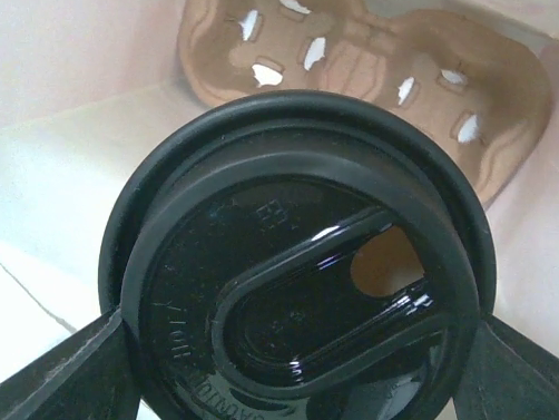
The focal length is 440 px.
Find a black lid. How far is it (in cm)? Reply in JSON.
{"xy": [268, 339], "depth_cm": 9.0}
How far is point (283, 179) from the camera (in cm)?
8.2
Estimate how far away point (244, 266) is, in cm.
8.6
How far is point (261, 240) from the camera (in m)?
0.085
